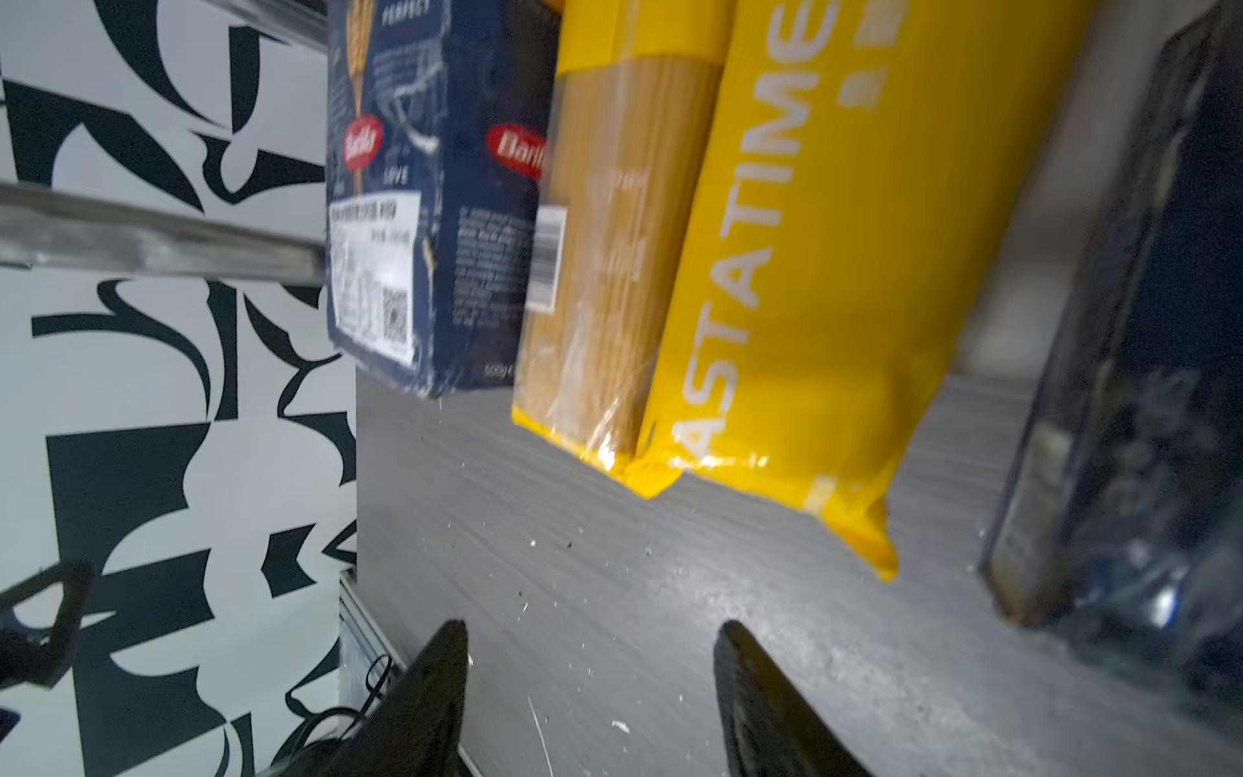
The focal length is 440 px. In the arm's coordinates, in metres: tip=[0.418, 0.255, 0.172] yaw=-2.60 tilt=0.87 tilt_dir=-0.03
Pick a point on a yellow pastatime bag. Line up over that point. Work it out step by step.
Yellow pastatime bag: at (808, 269)
Spot straight below the gripper: (831, 500)
Gap right in the picture ≈ 0.024 m (measured parallel to the ground, though from here the point appears left of the landing spot)
Gap up in the picture ≈ 0.079 m
Picture right, in the arm's axes = (cos(yaw), sin(yaw)) = (cos(-2.60), sin(-2.60)) = (-0.857, -0.516)
Picture up, in the arm's axes = (-sin(yaw), cos(yaw)) = (0.516, -0.857)
Move = gap right × picture right + gap up × picture up = 0.024 × (-0.857, -0.516) + 0.079 × (0.516, -0.857) = (0.020, -0.080) m
New position = tip + move = (0.418, 0.255) + (0.020, -0.080) = (0.438, 0.175) m
Length of the move = √(0.020² + (-0.080)²) = 0.082 m
Lined up before the move (within 0.02 m)? 0.082 ≥ 0.02, so no
